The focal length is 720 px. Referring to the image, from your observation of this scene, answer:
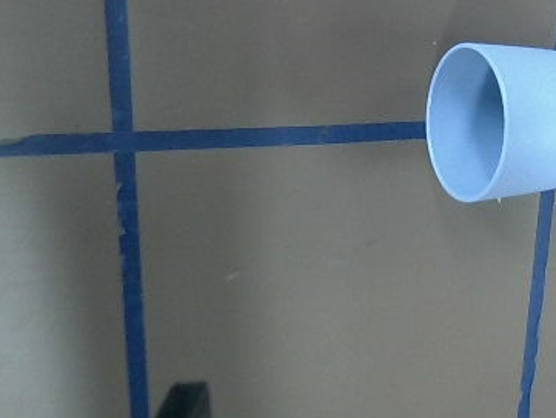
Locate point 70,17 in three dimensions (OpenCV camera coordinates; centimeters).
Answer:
(-9.5, -8.8, 34.9)

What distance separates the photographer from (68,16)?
1.145 feet

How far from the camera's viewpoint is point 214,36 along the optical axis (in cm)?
36.2

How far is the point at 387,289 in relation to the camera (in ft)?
1.36

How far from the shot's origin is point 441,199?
1.334ft

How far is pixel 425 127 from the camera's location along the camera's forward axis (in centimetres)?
38.2

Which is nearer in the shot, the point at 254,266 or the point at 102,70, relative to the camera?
the point at 102,70

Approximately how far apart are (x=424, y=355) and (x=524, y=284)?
0.251 feet

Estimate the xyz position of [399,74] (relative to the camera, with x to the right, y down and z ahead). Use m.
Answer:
(0.065, -0.072, 0.384)

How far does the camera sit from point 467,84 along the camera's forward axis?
0.37 meters

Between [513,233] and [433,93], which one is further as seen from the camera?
[513,233]

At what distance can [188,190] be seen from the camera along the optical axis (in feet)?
1.25

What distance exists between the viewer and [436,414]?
443mm

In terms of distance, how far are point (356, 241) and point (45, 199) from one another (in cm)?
16.2

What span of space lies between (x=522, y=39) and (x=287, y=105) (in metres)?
0.14

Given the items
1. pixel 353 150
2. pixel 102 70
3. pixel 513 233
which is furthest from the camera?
pixel 513 233

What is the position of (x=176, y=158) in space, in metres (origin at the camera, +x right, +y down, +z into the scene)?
(-0.051, -0.026, 0.374)

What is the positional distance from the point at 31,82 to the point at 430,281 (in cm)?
23.6

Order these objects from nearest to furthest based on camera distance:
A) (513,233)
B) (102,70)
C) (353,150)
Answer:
(102,70) < (353,150) < (513,233)

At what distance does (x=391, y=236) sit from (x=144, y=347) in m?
0.15

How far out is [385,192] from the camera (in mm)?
400

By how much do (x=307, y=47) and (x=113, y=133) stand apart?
0.10 m

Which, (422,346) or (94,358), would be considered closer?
(94,358)
